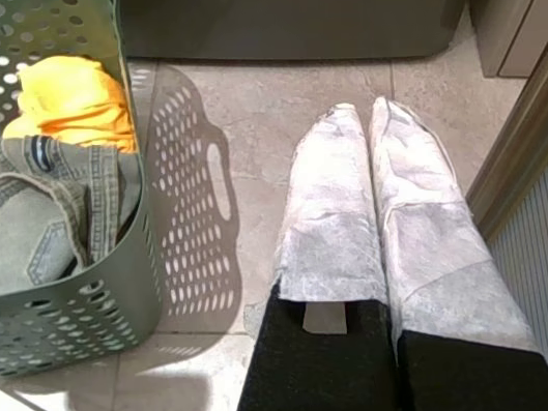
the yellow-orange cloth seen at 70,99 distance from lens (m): 0.75
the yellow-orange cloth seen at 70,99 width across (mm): 122
